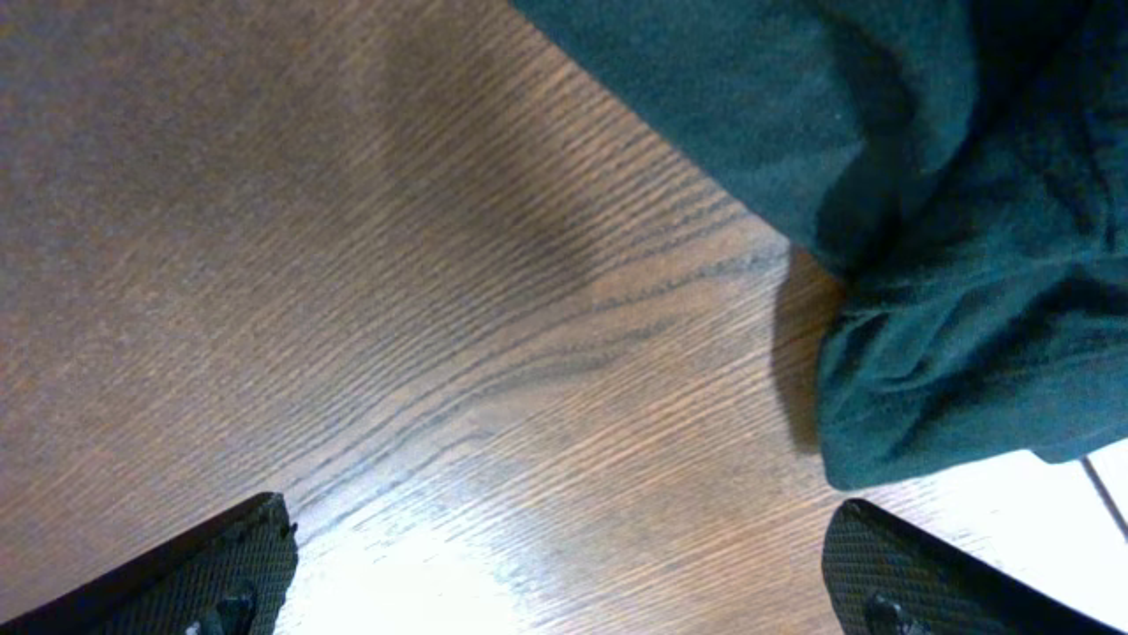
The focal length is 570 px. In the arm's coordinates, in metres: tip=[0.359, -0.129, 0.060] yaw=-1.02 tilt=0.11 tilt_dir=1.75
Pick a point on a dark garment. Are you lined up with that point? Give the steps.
Dark garment: pixel (906, 124)
Spot straight below the gripper: (586, 347)
Offset right in the image ≈ 0.065 m
Offset up in the image ≈ 0.061 m
Image right, in the arm's axes = (cos(yaw), sin(yaw)) = (cos(-1.02), sin(-1.02)) = (0.523, -0.852)
Image up, in the arm's axes = (-sin(yaw), cos(yaw)) = (0.852, 0.523)
Move = offset right × image right + offset up × image up = 0.065 × (0.523, -0.852) + 0.061 × (0.852, 0.523) = (0.086, -0.023) m
Target = tip + move = (0.359, -0.129) + (0.086, -0.023) = (0.445, -0.152) m
Length of the move = √(0.086² + (-0.023)²) = 0.089 m
Lined up (within 0.02 m)? 0.089 ≥ 0.02, so no
